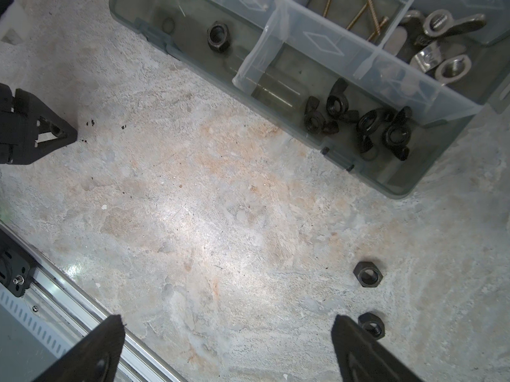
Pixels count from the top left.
Prompt: In a pixel editor, which arrow, left or right, would you hold to drag a marker placed on the black nut at <369, 276> over to the hex nut at <218, 36>?
Response: left

Prompt: Scanning this image left to right, as in English, would you reach the black nut at <369, 276> after or before the centre?
Response: after

